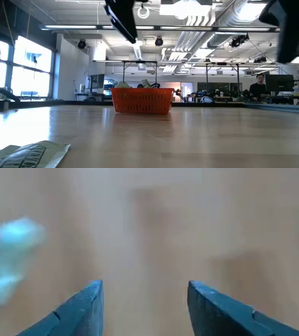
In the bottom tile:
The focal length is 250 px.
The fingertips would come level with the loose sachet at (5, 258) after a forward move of 6.6cm.
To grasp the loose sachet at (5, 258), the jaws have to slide left.
